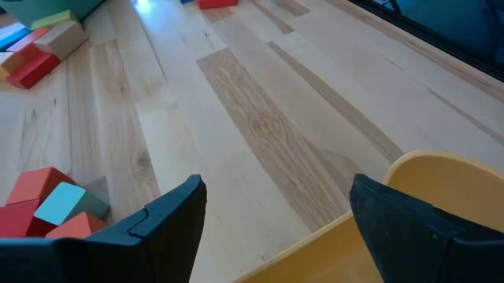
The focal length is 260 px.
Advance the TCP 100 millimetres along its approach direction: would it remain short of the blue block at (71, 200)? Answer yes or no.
no
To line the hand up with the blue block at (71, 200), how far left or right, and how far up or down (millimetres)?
left 150 / down 52
